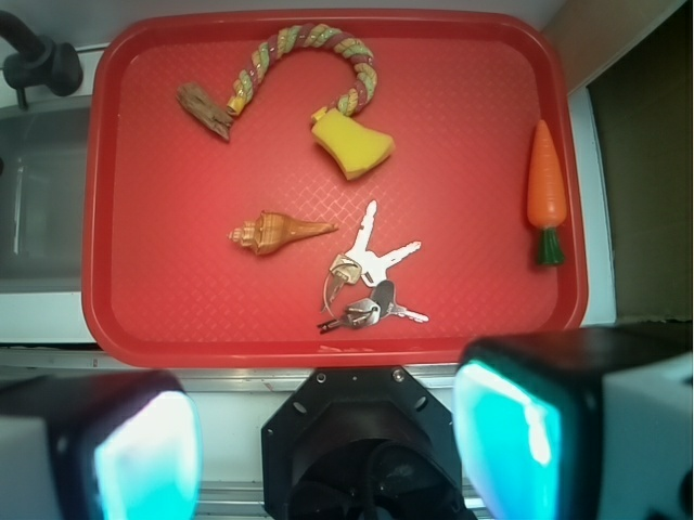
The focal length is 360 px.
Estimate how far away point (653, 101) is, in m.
0.248
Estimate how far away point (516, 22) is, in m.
0.304
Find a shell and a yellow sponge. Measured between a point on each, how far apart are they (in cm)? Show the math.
Shell: at (277, 233), depth ≈ 26.9 cm
Yellow sponge: at (354, 147), depth ≈ 27.0 cm
Difference in the image plane ≈ 8.7 cm
Depth difference = 27.0 - 26.9 = 0.1 cm
Distance = sqrt(difference in the image plane^2 + depth difference^2) = sqrt(8.7^2 + 0.1^2) = 8.7 cm
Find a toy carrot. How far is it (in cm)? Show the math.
Location: (547, 184)
Edges: (527, 193), (564, 193)
Apparent size = 564 - 527 = 37 px
Actual size ≈ 2.8 cm
Distance from the camera = focal length * actual size / apparent size = 360 * 2.8 / 37 = 27.2 cm
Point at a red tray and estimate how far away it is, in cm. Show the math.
Location: (119, 164)
Edges: (87, 189), (577, 189)
Apparent size = 577 - 87 = 490 px
Actual size ≈ 40.1 cm
Distance from the camera = focal length * actual size / apparent size = 360 * 40.1 / 490 = 29.5 cm
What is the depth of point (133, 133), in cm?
29.8
